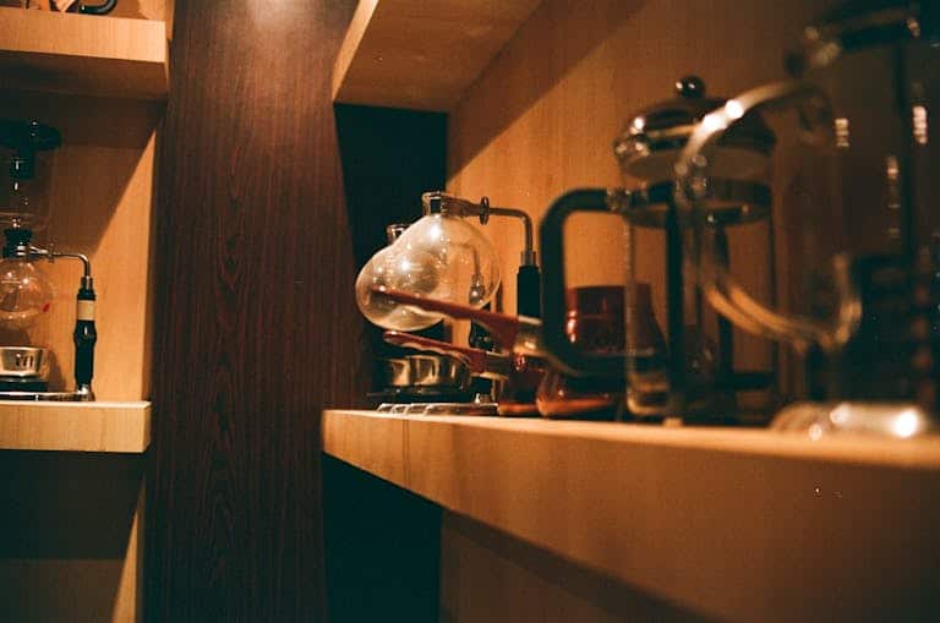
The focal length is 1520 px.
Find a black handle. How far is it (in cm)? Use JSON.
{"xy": [559, 287], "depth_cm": 97.6}
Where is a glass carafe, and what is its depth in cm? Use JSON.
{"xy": [671, 289], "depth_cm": 95.8}
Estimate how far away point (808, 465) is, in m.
0.740
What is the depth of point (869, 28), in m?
0.780
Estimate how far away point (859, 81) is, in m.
0.794
